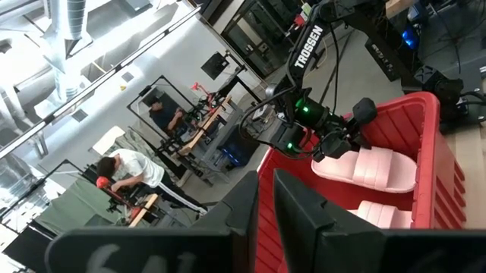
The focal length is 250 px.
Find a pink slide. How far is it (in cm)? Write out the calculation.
Position in the image: (377, 169)
Opposite edges: (361, 185), (368, 149)
Apparent size = √((368 − 361)² + (185 − 149)²) = 37 px
Real size ≈ 8.5 cm
Distance = focal length × real size / apparent size = 250 × 8.5 / 37 = 57.4 cm
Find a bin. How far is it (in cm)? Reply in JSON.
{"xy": [402, 131], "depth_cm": 54.8}
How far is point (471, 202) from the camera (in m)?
0.47
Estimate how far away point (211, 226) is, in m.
0.06
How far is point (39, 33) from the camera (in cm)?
279.2
